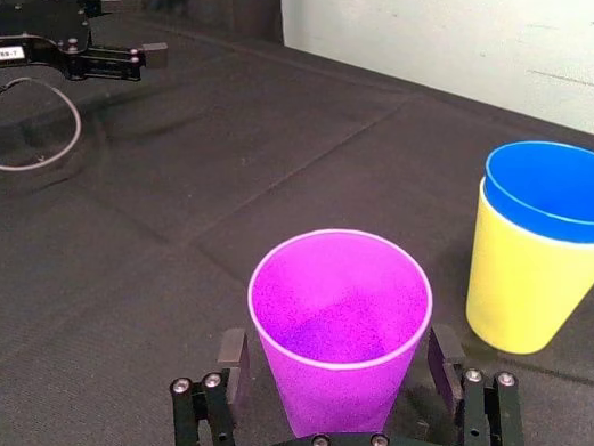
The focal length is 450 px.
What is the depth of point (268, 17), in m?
0.843
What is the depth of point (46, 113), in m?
0.464
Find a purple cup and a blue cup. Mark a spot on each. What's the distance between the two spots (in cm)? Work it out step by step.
Purple cup: pixel (340, 300), depth ≈ 20.1 cm
Blue cup: pixel (562, 192), depth ≈ 21.7 cm
Gap across the image ≈ 12.0 cm
Depth gap = 21.7 − 20.1 = 1.6 cm
Total distance = √(gap across the image² + depth gap²) = √(12.0² + 1.6²) = 12.1 cm
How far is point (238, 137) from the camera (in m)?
0.417
